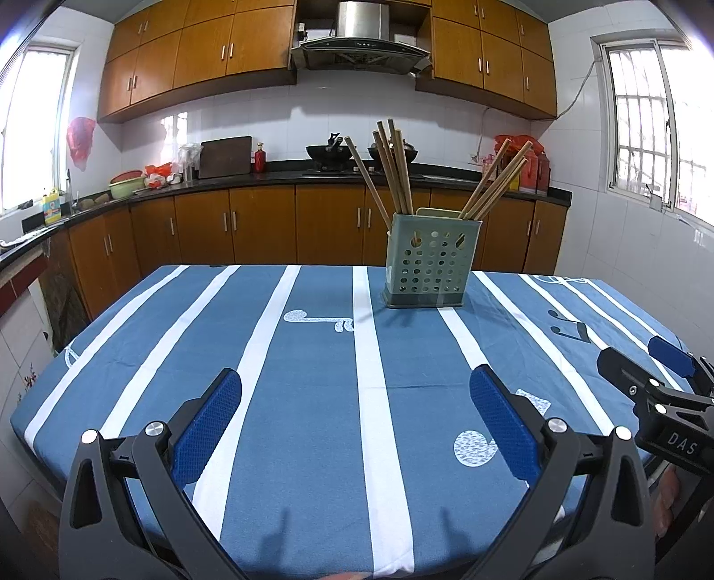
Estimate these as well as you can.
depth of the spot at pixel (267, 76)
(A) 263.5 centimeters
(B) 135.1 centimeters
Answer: (B)
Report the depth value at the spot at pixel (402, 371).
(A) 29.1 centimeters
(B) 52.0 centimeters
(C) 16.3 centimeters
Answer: (A)
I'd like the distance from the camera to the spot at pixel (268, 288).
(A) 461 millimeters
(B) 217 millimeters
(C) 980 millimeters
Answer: (A)
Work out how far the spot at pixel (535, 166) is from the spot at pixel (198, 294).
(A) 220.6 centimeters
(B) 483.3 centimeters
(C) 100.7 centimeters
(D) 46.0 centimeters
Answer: (A)
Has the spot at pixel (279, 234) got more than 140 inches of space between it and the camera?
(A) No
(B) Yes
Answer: (A)
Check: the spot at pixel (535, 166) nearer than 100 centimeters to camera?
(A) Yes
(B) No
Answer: (B)
